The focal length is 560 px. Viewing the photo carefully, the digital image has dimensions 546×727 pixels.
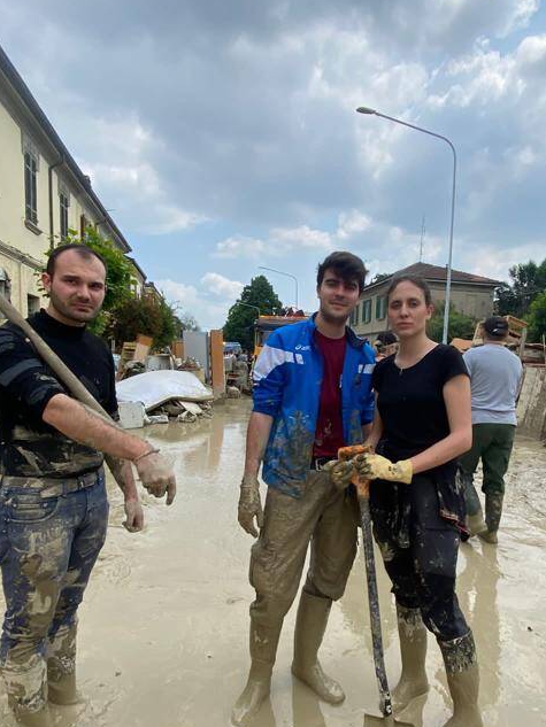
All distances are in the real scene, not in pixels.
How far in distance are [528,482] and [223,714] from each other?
529cm

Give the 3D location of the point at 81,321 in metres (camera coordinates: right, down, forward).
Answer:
(-0.70, -0.15, 2.19)

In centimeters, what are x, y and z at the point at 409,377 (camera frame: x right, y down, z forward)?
(53, 6, 214)

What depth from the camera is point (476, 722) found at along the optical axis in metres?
2.08

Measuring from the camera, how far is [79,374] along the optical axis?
86.7 inches

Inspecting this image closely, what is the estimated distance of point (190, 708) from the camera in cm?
239

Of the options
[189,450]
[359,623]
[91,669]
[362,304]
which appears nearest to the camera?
[91,669]

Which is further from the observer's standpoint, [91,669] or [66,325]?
[91,669]

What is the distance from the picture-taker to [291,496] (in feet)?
7.35

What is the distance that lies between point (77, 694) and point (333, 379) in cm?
176

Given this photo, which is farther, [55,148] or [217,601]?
[55,148]

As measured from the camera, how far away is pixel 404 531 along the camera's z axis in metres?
2.08

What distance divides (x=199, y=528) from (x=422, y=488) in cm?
328

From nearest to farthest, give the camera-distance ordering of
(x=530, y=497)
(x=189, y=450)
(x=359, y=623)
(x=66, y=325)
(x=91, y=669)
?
(x=66, y=325), (x=91, y=669), (x=359, y=623), (x=530, y=497), (x=189, y=450)

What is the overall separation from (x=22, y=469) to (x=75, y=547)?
1.30 ft

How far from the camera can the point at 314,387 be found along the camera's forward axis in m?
2.30

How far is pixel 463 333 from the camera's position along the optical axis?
3144 centimetres

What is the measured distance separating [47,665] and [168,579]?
1.47 m

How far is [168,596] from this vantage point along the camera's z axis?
351cm

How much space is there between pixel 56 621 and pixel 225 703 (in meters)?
0.81

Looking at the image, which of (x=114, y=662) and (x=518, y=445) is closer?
(x=114, y=662)

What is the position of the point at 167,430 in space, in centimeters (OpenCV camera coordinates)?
(-199, 132, 1099)

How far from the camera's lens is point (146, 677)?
264cm
